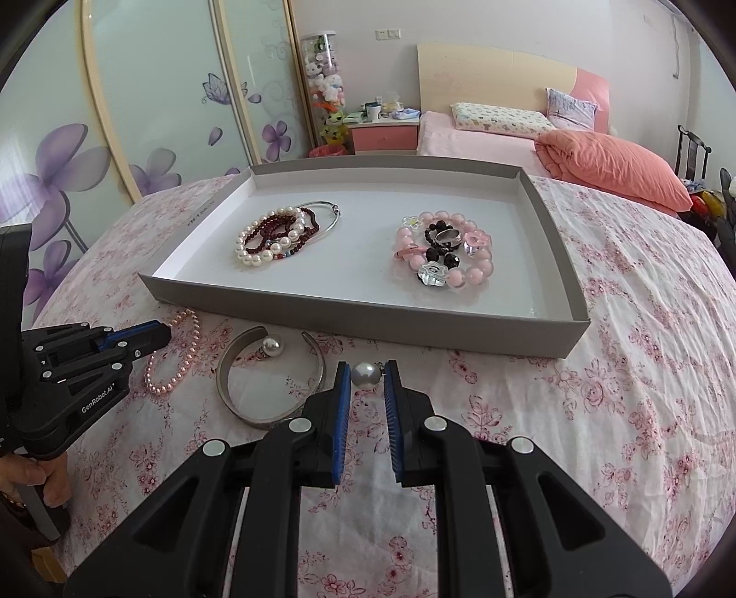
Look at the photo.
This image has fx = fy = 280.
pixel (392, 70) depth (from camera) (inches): 60.6
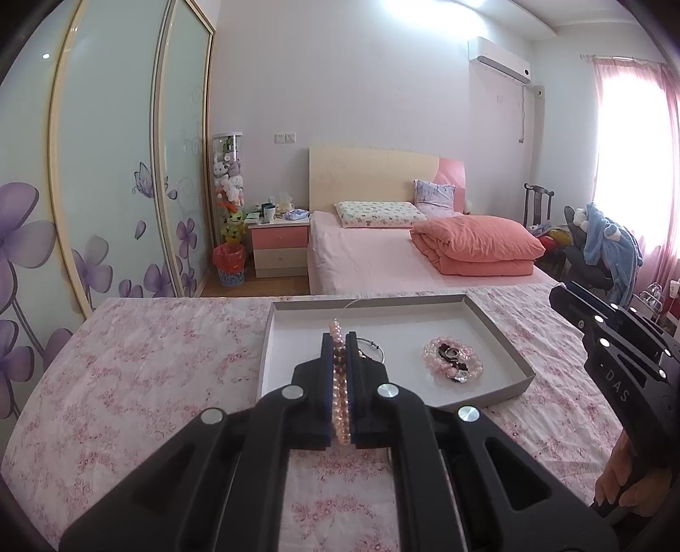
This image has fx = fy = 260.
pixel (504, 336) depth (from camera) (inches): 12.3
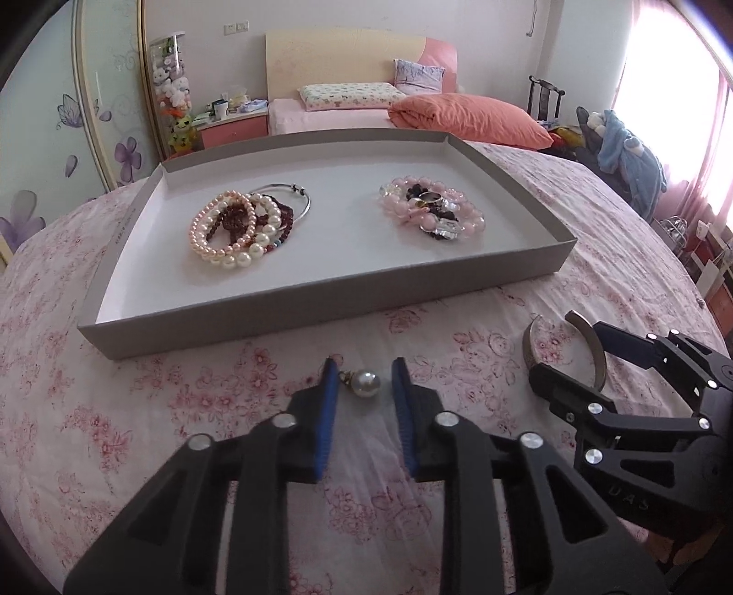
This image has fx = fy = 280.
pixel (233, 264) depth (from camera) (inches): 6.3
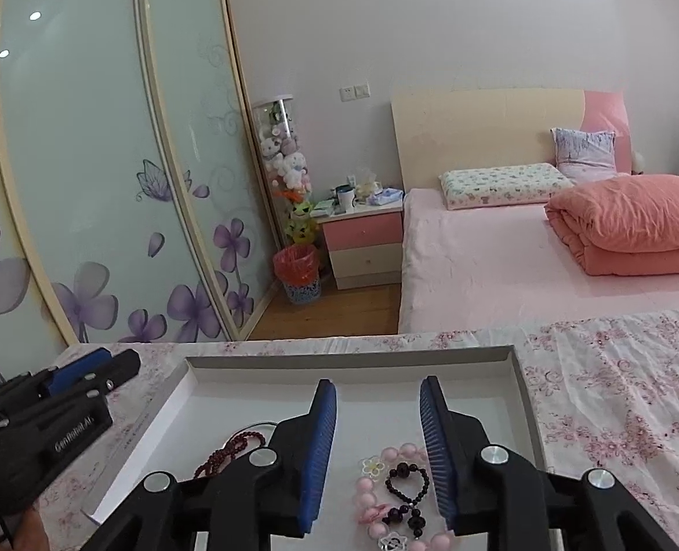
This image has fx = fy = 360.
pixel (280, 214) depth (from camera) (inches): 87.9
